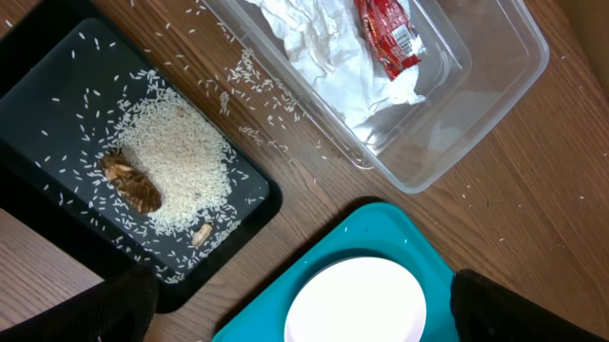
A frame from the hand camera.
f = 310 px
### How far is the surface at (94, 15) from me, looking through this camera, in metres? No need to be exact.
0.28 m, roughly.

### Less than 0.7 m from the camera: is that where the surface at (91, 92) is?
yes

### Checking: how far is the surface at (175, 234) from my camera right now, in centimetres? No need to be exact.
Somewhere near 33 cm.

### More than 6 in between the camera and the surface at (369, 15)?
yes

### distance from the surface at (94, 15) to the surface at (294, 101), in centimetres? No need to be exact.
My estimate is 20 cm.

